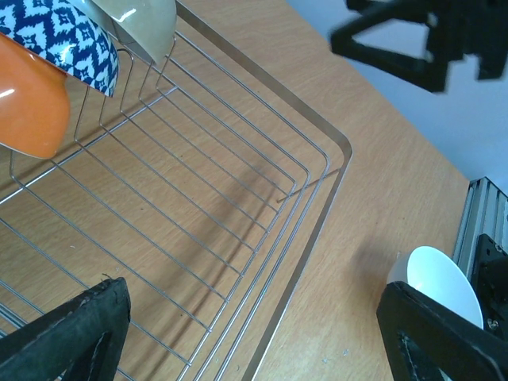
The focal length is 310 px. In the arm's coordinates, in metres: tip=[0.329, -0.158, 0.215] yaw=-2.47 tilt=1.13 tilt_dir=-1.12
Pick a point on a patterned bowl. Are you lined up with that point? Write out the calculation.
Patterned bowl: pixel (53, 29)
Spot straight below the gripper: (144, 364)
Offset right in the picture: about -0.118 m
Offset up in the picture: about 0.169 m
Picture right, in the arm's axes = (cos(yaw), sin(yaw)) = (cos(-2.47), sin(-2.47)) = (-0.783, -0.622)
Picture up, in the arm's axes = (-sin(yaw), cos(yaw)) = (0.622, -0.783)
Move = offset right * picture right + offset up * picture up = -0.118 * (-0.783, -0.622) + 0.169 * (0.622, -0.783) = (0.198, -0.059) m
New position = tip + move = (0.329, -0.158) + (0.198, -0.059) = (0.527, -0.217) m
Distance to move = sqrt(0.198^2 + (-0.059)^2) = 0.207 m
Lined up (within 0.02 m)? 0.207 >= 0.02, so no
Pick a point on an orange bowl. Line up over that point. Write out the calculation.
Orange bowl: pixel (34, 99)
Spot straight below the gripper: (144, 364)
Offset right in the picture: about -0.118 m
Offset up in the picture: about 0.133 m
Picture right, in the arm's axes = (cos(yaw), sin(yaw)) = (cos(-2.47), sin(-2.47)) = (-0.783, -0.622)
Picture up, in the arm's axes = (-sin(yaw), cos(yaw)) = (0.622, -0.783)
Move = offset right * picture right + offset up * picture up = -0.118 * (-0.783, -0.622) + 0.133 * (0.622, -0.783) = (0.175, -0.031) m
New position = tip + move = (0.329, -0.158) + (0.175, -0.031) = (0.504, -0.189) m
Distance to move = sqrt(0.175^2 + (-0.031)^2) = 0.178 m
Lined up before the move (within 0.02 m)? 0.178 >= 0.02, so no
